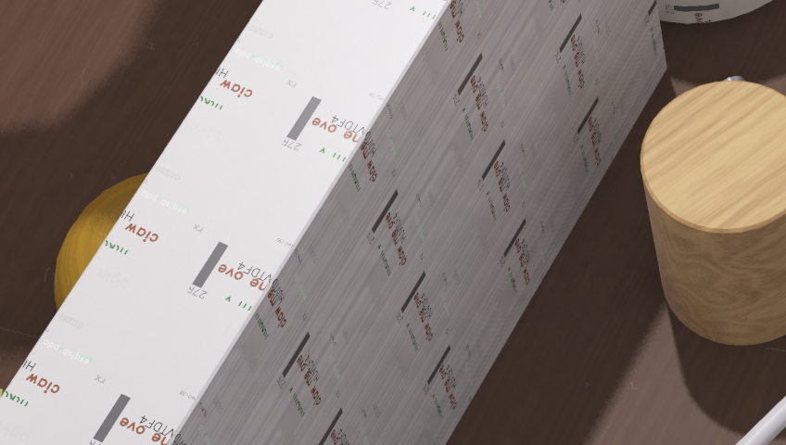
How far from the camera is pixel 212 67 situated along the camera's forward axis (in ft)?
3.342

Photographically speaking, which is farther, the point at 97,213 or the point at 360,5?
the point at 97,213

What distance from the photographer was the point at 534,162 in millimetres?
902

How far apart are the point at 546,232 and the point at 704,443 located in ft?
0.290

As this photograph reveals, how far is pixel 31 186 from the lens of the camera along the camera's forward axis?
100.7 cm

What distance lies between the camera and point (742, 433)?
91.4cm

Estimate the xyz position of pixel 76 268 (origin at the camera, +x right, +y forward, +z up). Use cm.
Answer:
(-10.3, 91.1, -1.5)

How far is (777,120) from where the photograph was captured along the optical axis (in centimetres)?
87.6

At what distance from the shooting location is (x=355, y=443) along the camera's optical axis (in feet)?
2.810

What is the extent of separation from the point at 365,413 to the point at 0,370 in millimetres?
174

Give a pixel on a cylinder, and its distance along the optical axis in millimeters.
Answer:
[721,209], 864 millimeters

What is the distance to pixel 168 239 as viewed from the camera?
76.9cm

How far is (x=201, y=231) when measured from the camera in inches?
30.26

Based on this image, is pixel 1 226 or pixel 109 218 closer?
pixel 109 218

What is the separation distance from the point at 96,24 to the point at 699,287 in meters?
0.266

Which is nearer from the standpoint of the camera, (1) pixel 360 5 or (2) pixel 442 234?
(1) pixel 360 5

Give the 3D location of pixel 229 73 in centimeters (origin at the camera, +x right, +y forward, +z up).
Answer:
(-4.6, 79.2, 4.2)

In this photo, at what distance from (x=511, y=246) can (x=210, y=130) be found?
0.526 feet
